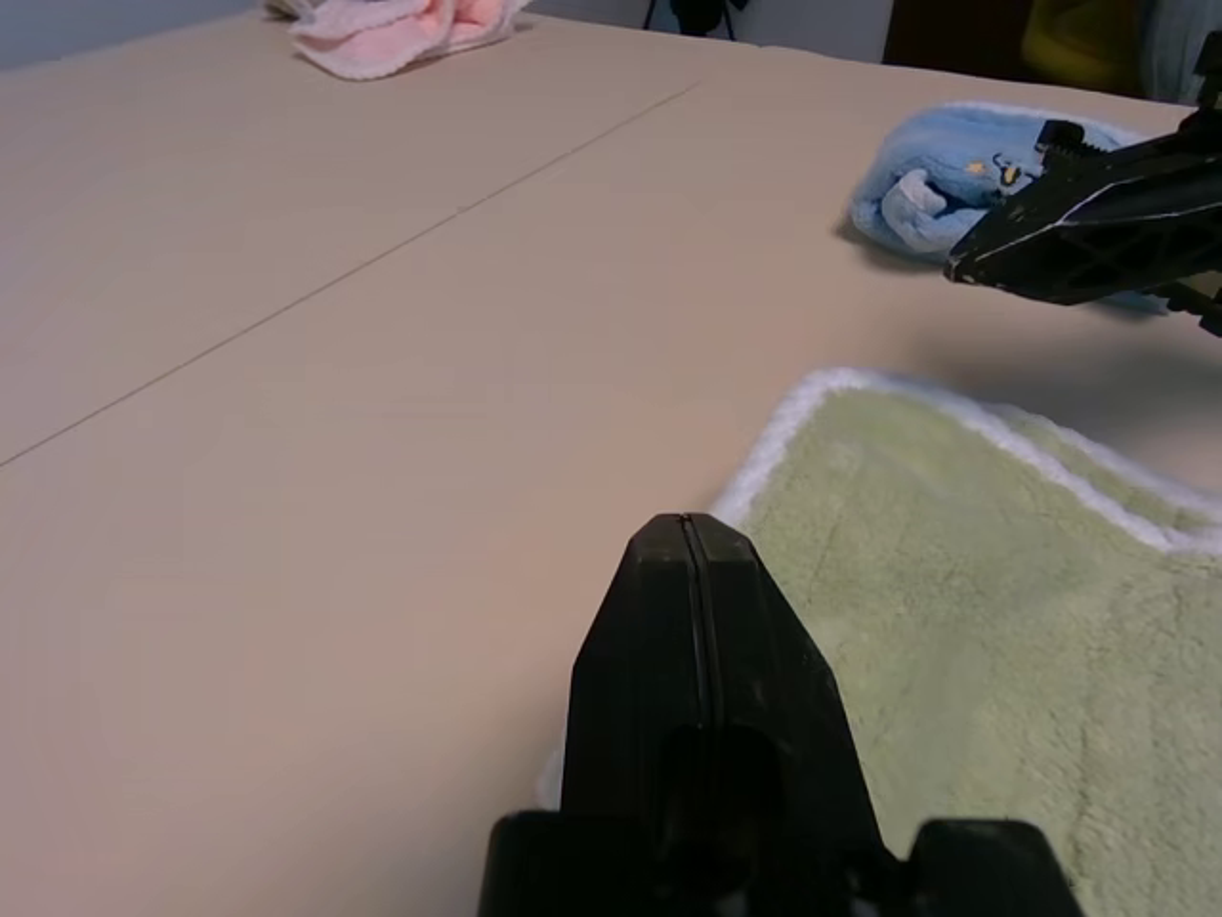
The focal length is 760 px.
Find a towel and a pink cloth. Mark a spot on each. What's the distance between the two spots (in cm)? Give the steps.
Towel: at (1003, 587), depth ≈ 20.0 cm
Pink cloth: at (358, 39), depth ≈ 62.3 cm
Difference in the image plane ≈ 49.8 cm
Depth difference = 62.3 − 20.0 = 42.3 cm
Distance = √(difference in the image plane² + depth difference²) = √(49.8² + 42.3²) = 65.3 cm
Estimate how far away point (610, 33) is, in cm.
66.3
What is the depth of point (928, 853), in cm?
6.2
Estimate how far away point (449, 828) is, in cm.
17.1
